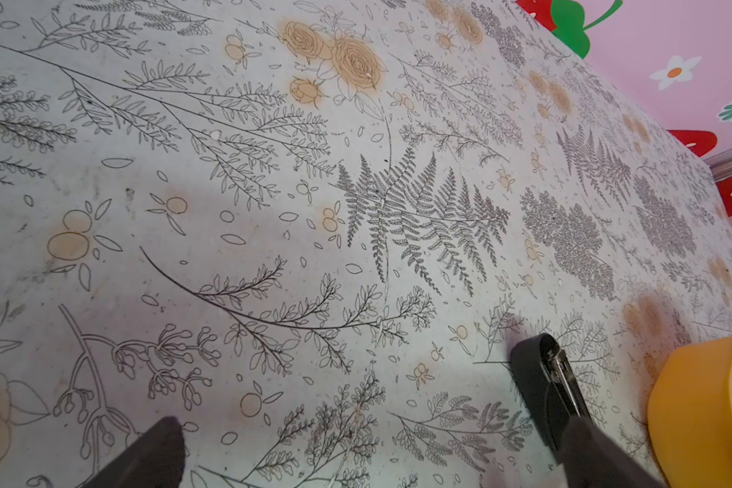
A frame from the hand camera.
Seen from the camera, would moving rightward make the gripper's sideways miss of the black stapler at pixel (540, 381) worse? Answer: no
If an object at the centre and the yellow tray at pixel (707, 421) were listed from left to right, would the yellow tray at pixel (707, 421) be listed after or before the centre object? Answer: after
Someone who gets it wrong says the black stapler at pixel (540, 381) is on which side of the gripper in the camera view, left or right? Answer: left
